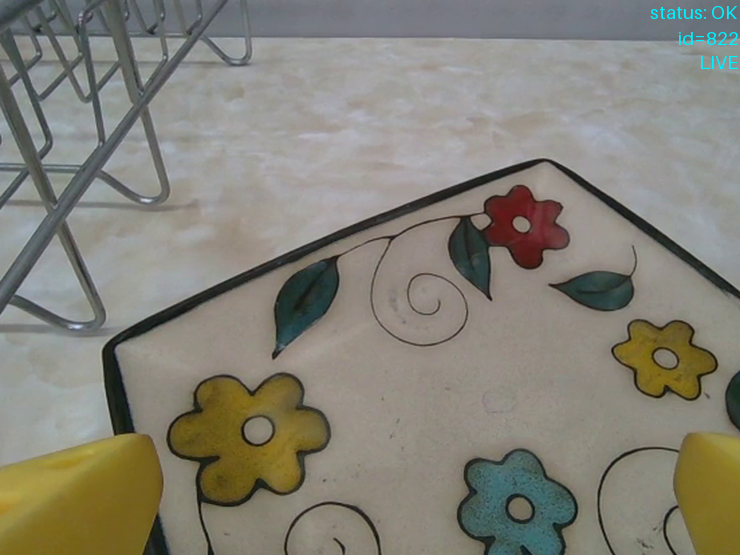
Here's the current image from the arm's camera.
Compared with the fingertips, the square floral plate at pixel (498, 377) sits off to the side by 1.1 in to the right.
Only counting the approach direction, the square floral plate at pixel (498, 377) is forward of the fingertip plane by 3.2 in.
